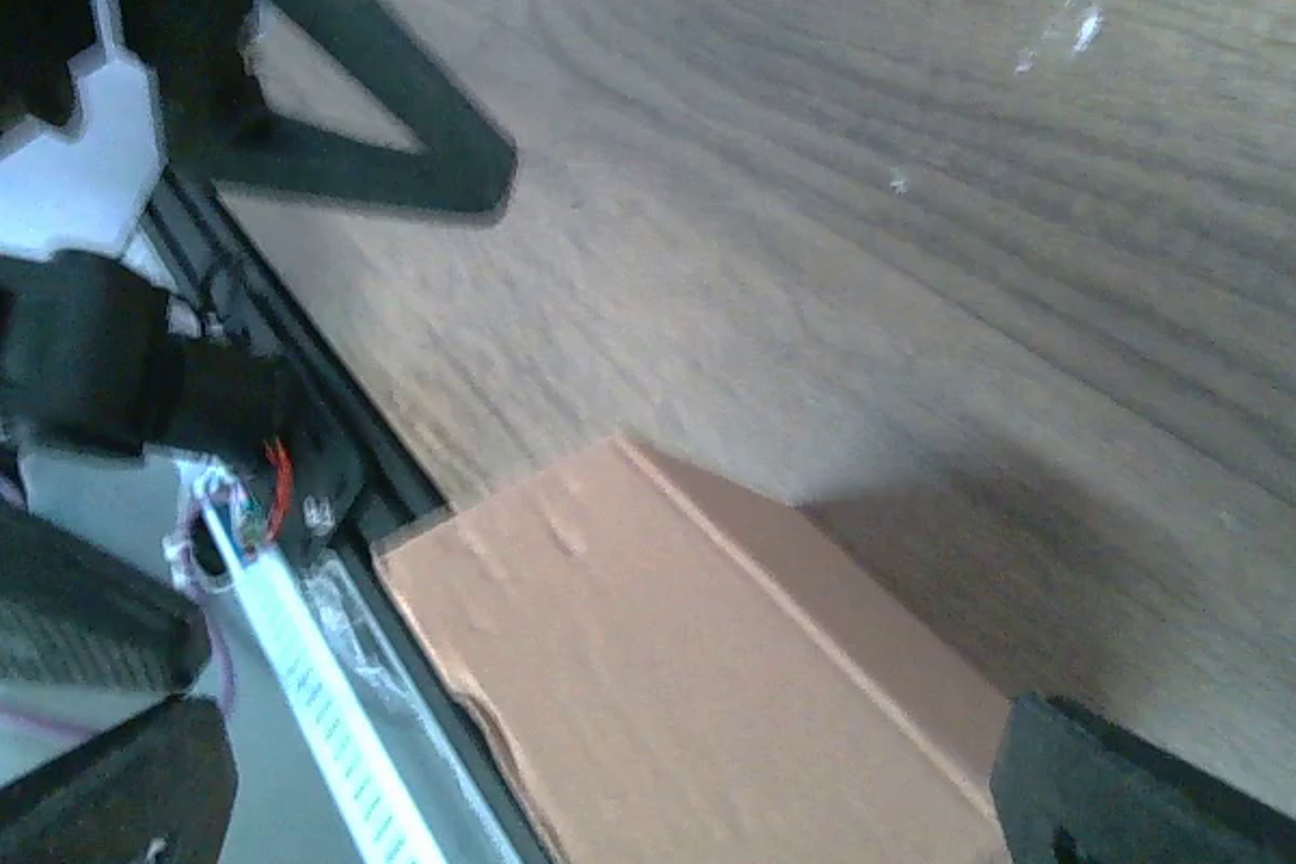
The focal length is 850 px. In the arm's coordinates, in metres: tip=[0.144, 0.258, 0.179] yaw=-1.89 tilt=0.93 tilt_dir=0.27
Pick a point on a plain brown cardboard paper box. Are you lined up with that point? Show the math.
Plain brown cardboard paper box: pixel (746, 752)
Where the gripper would land if it went straight down: (827, 728)
Offset right in the picture ≈ -0.011 m
Offset up in the picture ≈ -0.004 m
Picture right, in the arm's axes = (cos(yaw), sin(yaw)) = (cos(-1.89), sin(-1.89)) = (-0.314, -0.949)
Picture up, in the arm's axes = (-sin(yaw), cos(yaw)) = (0.949, -0.314)
Move = offset right × picture right + offset up × picture up = -0.011 × (-0.314, -0.949) + (-0.004) × (0.949, -0.314) = (0.000, 0.012) m
Goal = tip + move = (0.144, 0.258) + (0.000, 0.012) = (0.144, 0.270) m
Length of the move = √(0.000² + 0.012²) = 0.012 m
Lined up (within 0.02 m)? 0.012 < 0.02, so yes
